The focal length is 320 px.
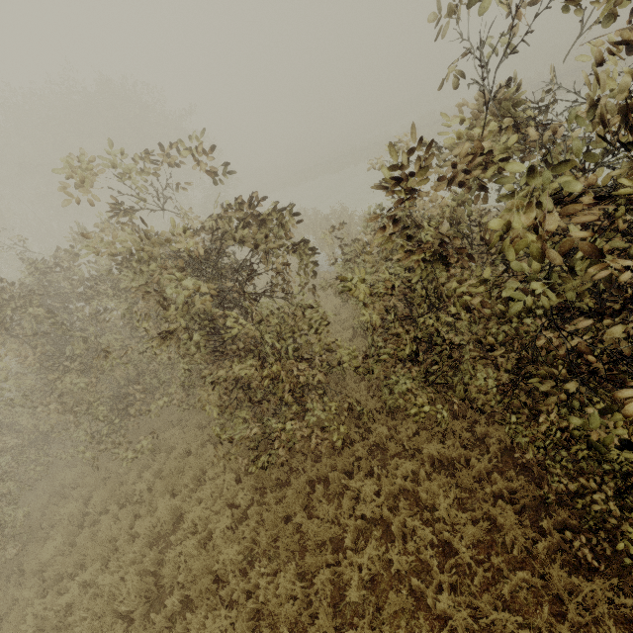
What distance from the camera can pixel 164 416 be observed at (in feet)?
35.7

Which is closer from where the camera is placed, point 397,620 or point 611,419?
point 611,419

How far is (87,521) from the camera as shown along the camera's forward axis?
9.03 metres

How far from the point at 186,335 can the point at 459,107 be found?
200 inches

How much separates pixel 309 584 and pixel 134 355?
665 cm

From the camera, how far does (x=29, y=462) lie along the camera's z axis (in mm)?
10266

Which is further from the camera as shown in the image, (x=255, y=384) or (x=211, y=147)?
(x=255, y=384)

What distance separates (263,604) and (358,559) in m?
1.91

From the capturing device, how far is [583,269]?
259 cm

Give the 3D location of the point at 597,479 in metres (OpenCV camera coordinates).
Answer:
(3.51, 2.03, 3.95)

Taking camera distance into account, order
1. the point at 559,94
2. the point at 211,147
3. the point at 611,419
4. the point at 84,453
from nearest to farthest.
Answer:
the point at 611,419
the point at 211,147
the point at 84,453
the point at 559,94

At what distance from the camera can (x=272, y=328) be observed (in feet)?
20.0

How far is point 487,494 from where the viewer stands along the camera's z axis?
5859 millimetres

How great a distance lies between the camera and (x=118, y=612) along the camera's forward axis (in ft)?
22.1

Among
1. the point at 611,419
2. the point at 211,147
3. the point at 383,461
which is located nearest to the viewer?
the point at 611,419

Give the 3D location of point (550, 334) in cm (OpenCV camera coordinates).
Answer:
(218, 17, 296)

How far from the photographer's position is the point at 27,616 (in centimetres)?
677

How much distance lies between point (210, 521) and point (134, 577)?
5.66 feet

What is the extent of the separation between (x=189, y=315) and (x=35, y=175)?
27059 mm

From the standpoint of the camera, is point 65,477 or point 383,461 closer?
point 383,461

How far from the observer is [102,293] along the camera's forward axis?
7863 millimetres

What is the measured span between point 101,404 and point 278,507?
18.9 feet
